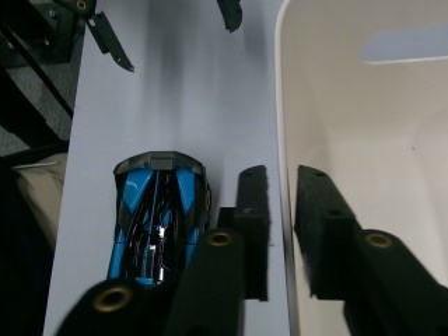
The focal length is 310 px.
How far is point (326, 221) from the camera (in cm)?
7.1
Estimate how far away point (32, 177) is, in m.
0.362
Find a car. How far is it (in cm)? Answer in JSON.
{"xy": [157, 216], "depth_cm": 21.0}
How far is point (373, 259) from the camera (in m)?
0.061
